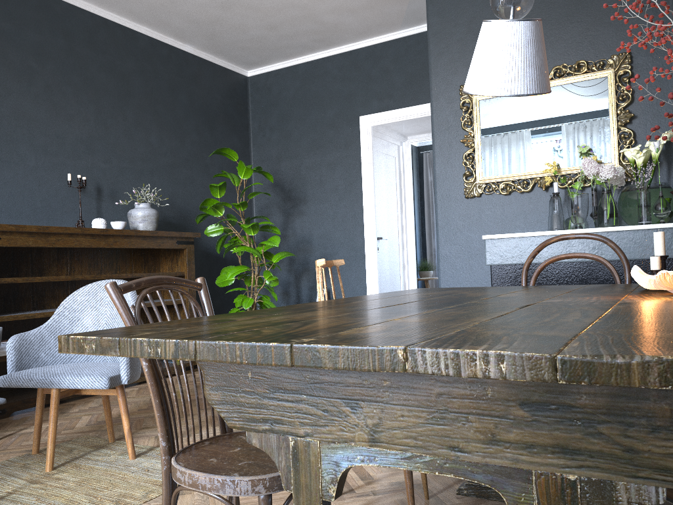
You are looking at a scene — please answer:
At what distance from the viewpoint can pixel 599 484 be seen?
73 centimetres

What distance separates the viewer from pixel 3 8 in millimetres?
4041

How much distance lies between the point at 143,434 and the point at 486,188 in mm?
2594

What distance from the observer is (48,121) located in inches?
169

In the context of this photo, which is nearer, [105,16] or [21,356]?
[21,356]

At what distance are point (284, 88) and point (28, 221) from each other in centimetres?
299

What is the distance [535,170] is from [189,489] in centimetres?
313

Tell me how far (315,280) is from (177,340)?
5102 mm

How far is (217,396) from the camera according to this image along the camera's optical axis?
104cm

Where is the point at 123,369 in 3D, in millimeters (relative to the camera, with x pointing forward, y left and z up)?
(2522, 920, -465)

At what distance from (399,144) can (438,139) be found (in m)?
2.29

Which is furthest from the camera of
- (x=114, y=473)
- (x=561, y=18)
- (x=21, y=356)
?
(x=561, y=18)

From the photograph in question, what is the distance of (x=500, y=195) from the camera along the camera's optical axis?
12.7 feet

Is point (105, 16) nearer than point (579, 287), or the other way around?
point (579, 287)

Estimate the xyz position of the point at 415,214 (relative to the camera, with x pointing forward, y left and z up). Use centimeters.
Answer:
(1029, -140, 84)

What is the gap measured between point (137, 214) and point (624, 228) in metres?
3.44

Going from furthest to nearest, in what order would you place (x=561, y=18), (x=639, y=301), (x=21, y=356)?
(x=561, y=18) > (x=21, y=356) > (x=639, y=301)

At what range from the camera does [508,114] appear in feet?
12.5

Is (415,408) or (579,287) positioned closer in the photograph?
(415,408)

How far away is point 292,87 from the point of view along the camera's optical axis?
19.9ft

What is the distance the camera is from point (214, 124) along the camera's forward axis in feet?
19.2

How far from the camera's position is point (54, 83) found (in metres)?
4.35

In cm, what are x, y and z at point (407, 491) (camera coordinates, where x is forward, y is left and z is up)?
(175, -21, -69)
